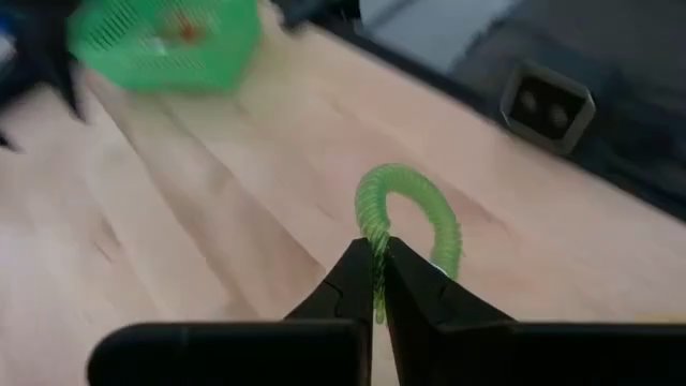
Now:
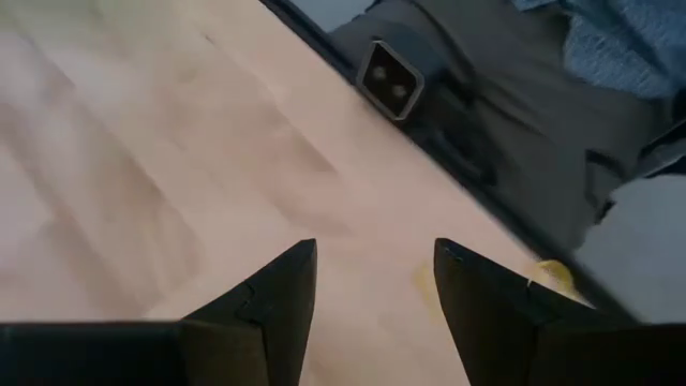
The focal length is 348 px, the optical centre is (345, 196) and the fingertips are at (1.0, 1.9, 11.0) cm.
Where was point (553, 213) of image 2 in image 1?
out of view
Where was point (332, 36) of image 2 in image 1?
[455, 73]
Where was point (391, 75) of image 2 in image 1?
[546, 99]
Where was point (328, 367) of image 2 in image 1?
out of view
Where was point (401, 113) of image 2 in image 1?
[564, 139]
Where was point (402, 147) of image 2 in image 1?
[571, 178]
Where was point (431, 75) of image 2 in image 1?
[603, 87]
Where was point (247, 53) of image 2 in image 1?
[373, 111]
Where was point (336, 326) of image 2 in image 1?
out of view
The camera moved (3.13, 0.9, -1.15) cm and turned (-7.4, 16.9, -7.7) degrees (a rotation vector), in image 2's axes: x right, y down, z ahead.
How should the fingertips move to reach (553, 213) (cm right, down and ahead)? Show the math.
Same point in image 1: out of view, so can't triangulate
Depth ≈ 23.7 cm
Right of the camera = (x - centre x) * depth / focal length = (553 - 345) * 23.7 / 348 = 14.2 cm
Down from the camera = (y - centre y) * depth / focal length = (213 - 196) * 23.7 / 348 = 1.2 cm
From the fingertips = (right, down, depth) - fingertips = (14.2, 1.2, 23.7) - (1.0, 1.9, 11.0) = (13.2, -0.7, 12.7) cm
Between the fingers? no
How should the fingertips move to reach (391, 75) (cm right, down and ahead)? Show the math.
Same point in image 1: (546, 99)
Lens distortion: small
With the camera's turn undone = (546, 99) rotated by (7.4, -16.9, 7.7) degrees = (444, 83)
Shift in x = 444 - 391 = 53 px
Pixels from centre = 444 - 345 = 99 px
Depth = (focal length * move right - pixels from centre * move ahead) / shift = (348 * 3.13 - 99 * (-1.15)) / 53 = (1089.24 - (-113.85)) / 53 = 1203.09 / 53 = 22.7 cm
Right of the camera = (x - centre x) * depth / focal length = (391 - 345) * 22.7 / 348 = 3.0 cm
Down from the camera = (y - centre y) * depth / focal length = (75 - 196) * 22.7 / 348 = -7.9 cm
From the fingertips = (right, down, depth) - fingertips = (3.0, -7.9, 22.7) - (1.0, 1.9, 11.0) = (2.0, -9.8, 11.7) cm
Between the fingers? no
